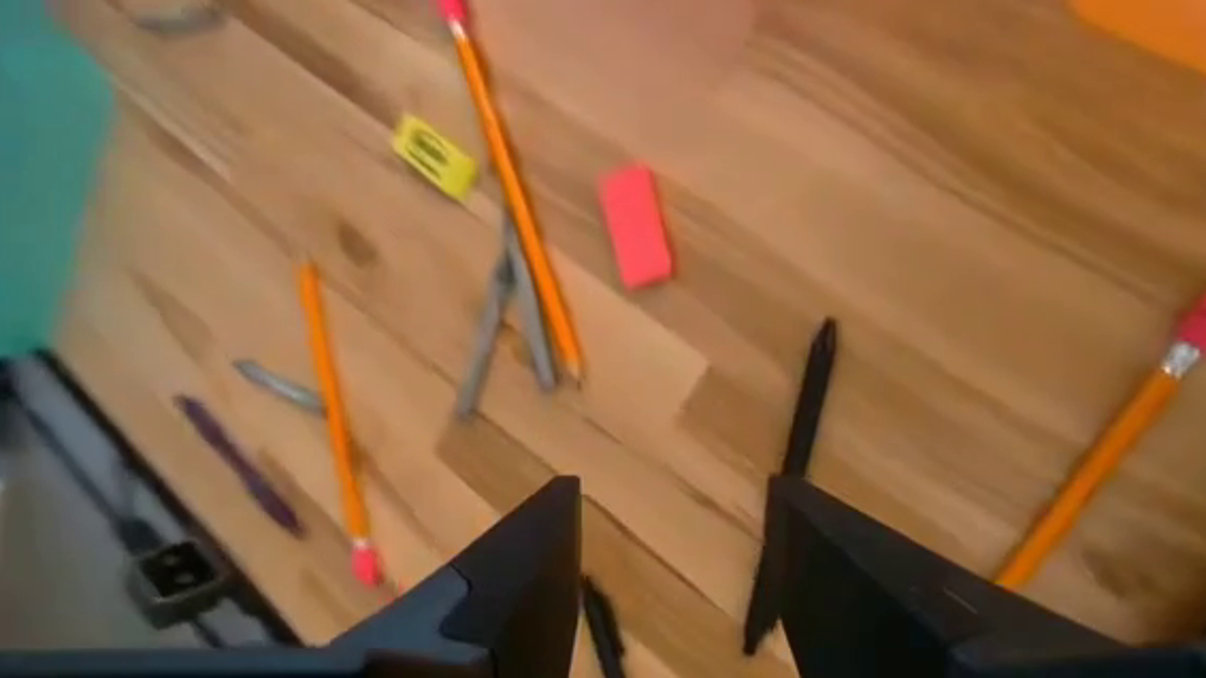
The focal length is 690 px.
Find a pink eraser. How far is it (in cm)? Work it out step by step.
Position in the image: (636, 222)
Endpoints: (621, 167), (651, 285)
Apparent size = √((651 − 621)² + (285 − 167)²) = 122 px
Real size ≈ 5.2 cm
Distance = focal length × real size / apparent size = 690 × 5.2 / 122 = 29.4 cm
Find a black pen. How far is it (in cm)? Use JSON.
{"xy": [800, 416], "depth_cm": 27.2}
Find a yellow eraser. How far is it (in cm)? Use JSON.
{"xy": [435, 154], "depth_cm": 33.9}
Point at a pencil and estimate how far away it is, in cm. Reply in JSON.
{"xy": [1119, 448], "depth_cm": 22.2}
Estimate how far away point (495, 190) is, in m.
0.330
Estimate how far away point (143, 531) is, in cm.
51.3
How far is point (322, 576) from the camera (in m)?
0.430
